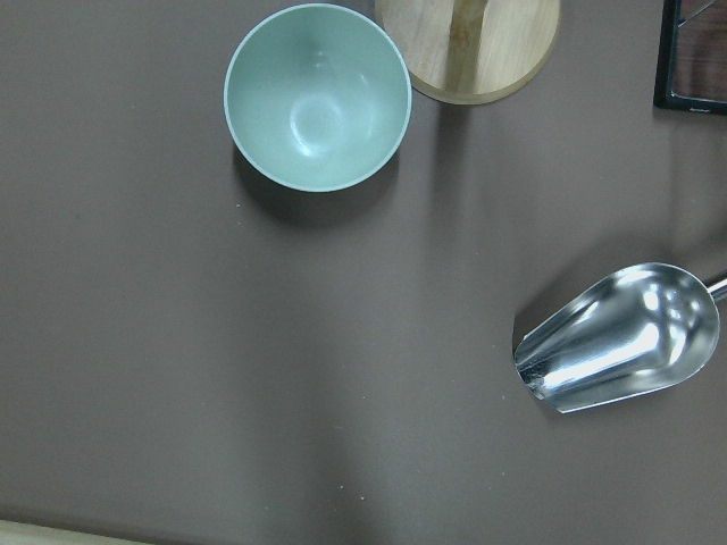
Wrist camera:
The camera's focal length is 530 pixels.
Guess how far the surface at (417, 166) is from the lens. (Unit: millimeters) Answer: I'd say 435 millimeters.
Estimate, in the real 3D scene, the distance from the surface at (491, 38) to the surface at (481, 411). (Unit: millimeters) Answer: The distance is about 306 millimeters.
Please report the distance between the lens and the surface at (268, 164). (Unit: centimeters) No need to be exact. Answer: I'd estimate 39 centimeters.
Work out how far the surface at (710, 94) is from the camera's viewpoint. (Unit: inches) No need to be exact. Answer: Its depth is about 17 inches.
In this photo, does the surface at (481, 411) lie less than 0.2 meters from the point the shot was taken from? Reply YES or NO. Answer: NO
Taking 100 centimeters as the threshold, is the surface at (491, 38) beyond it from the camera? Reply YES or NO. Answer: NO
